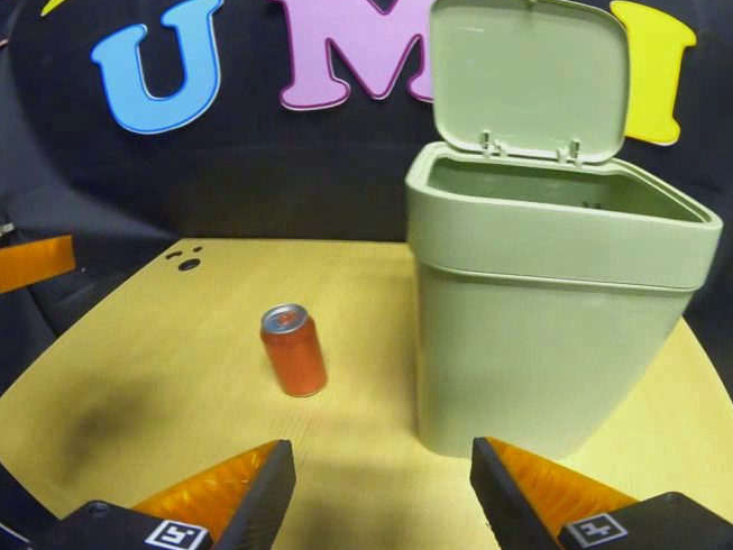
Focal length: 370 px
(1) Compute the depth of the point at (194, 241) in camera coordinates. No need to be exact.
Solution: 34 in.
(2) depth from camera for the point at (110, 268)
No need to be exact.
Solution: 32 in.
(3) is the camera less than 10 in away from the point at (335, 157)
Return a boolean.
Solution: False
